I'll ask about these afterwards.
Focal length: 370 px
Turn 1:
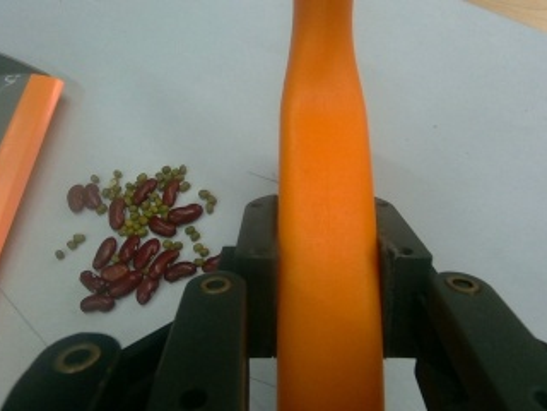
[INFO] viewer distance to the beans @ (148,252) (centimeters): 17.4
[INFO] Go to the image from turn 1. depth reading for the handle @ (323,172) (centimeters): 9.1
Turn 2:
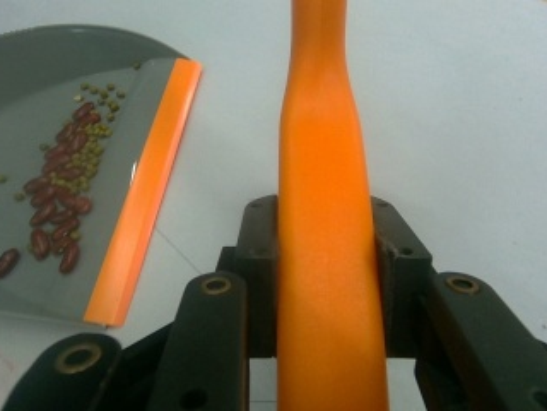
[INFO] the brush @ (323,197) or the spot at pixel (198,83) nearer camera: brush @ (323,197)
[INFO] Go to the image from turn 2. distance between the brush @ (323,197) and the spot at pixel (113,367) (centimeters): 5.6
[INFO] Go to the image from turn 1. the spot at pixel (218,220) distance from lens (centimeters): 18.1
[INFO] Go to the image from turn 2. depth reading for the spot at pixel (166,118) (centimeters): 22.5
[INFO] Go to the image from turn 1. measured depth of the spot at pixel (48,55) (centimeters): 24.4
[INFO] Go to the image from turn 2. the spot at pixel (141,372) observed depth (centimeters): 6.4
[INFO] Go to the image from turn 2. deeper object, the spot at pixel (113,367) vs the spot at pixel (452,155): spot at pixel (452,155)
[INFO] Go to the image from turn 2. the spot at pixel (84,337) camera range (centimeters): 6.2
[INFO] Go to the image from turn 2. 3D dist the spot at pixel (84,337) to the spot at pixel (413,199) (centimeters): 16.6
